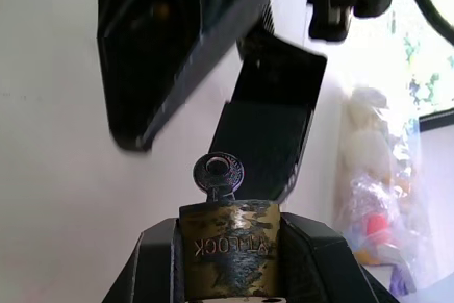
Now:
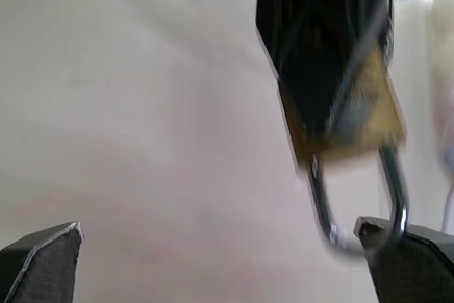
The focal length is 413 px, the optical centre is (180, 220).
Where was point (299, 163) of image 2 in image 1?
moved
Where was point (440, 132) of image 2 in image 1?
[338, 212]
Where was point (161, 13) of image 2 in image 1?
hidden
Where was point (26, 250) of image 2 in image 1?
on the gripper
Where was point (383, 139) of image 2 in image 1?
moved
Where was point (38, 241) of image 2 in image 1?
on the gripper
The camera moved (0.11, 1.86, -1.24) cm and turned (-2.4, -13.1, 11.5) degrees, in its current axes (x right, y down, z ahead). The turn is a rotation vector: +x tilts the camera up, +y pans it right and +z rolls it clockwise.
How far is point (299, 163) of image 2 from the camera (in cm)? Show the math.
Match in image 1: it moved, so can't triangulate
Estimated depth ≈ 10.4 cm
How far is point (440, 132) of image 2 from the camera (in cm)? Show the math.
Match in image 1: (338, 212)
Lens distortion: too large to triangulate
Estimated depth ≈ 42.9 cm
